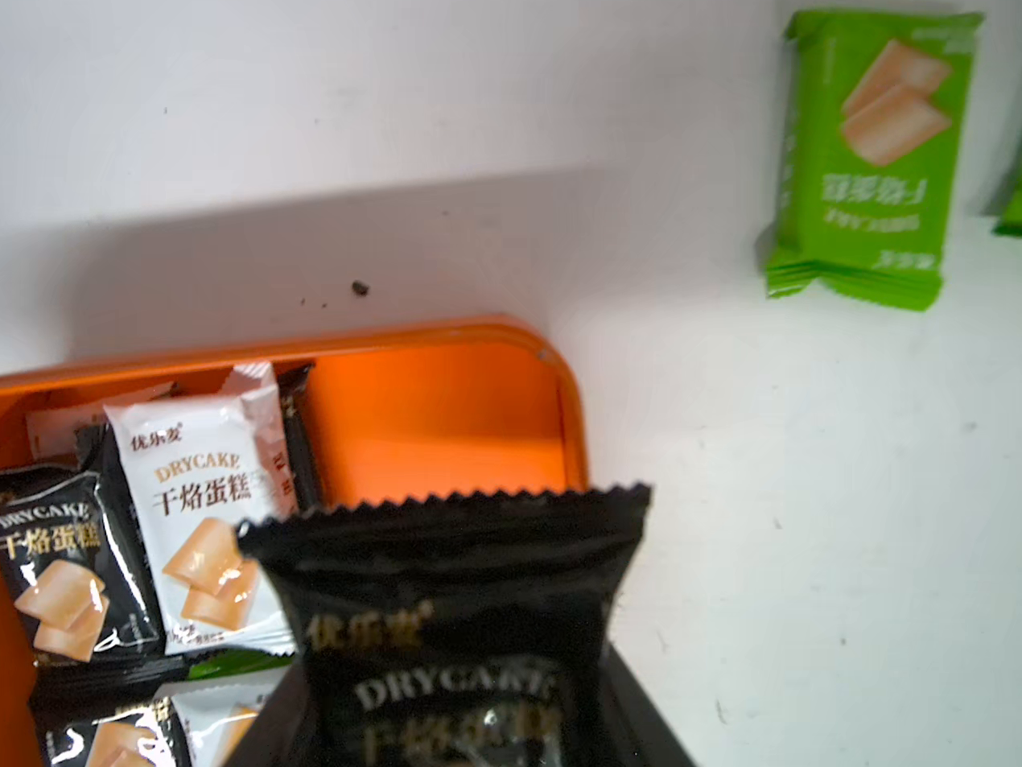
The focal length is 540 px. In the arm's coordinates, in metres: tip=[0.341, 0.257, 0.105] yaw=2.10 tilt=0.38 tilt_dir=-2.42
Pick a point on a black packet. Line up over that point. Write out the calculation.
Black packet: at (455, 624)
Going straight down, the gripper lands at: (453, 659)
Offset right in the image ≈ 0.002 m
Offset up in the image ≈ 0.021 m
Image right, in the arm's axes = (cos(yaw), sin(yaw)) = (cos(2.10), sin(2.10)) = (-0.505, 0.863)
Image up, in the arm's axes = (-sin(yaw), cos(yaw)) = (-0.863, -0.505)
Move = offset right · image right + offset up · image up = 0.002 · (-0.505, 0.863) + 0.021 · (-0.863, -0.505) = (-0.019, -0.009) m
Target = tip + move = (0.341, 0.257) + (-0.019, -0.009) = (0.322, 0.248) m
Length of the move = √((-0.019)² + (-0.009)²) = 0.021 m
Lined up already (within 0.02 m)? 0.021 ≥ 0.02, so no
